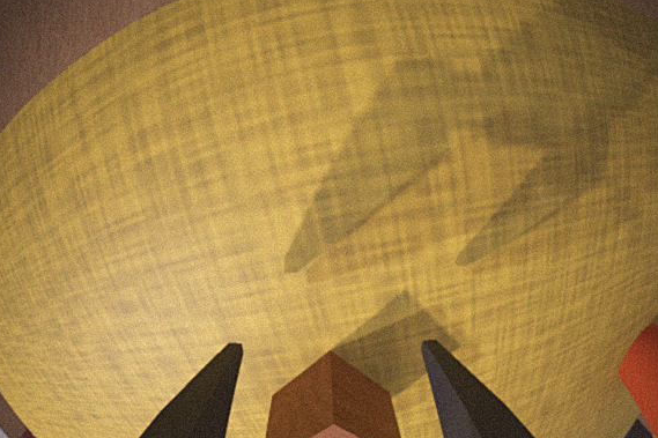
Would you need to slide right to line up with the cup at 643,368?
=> yep
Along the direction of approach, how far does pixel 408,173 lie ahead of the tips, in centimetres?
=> 3.2 centimetres in the pointing direction.
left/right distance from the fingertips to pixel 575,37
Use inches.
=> Close to 4.9 inches to the right.
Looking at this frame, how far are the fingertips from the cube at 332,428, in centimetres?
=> About 3.0 centimetres straight-line.
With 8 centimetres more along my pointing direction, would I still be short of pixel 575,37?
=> nope
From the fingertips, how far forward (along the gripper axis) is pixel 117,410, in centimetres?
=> 2.1 centimetres along the approach axis.
